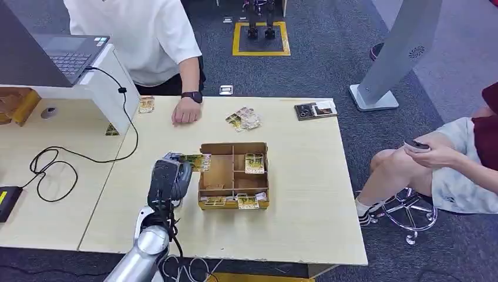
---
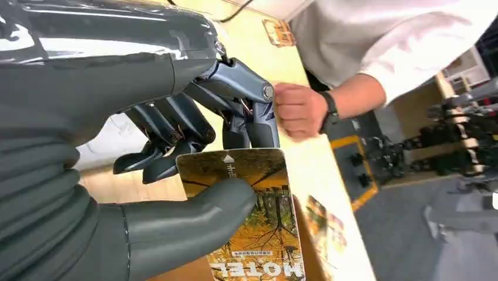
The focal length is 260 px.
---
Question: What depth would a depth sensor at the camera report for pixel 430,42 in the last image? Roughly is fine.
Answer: 505 mm.

